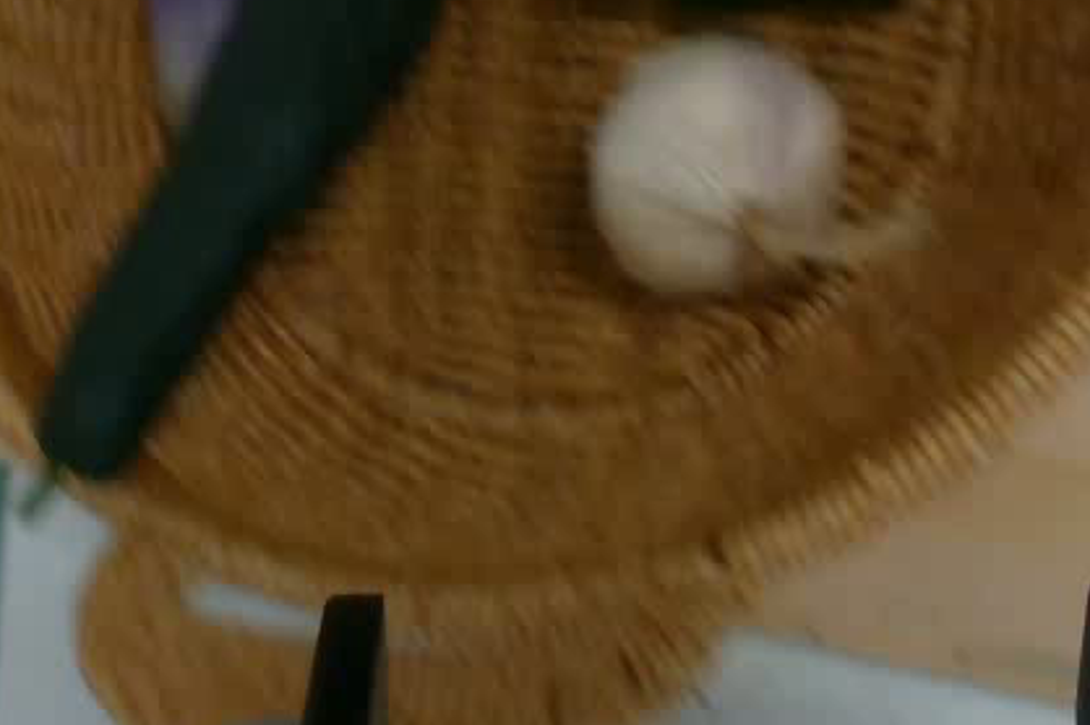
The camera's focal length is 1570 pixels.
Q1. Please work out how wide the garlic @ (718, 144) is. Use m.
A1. 0.047m

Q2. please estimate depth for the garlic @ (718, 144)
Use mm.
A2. 280mm

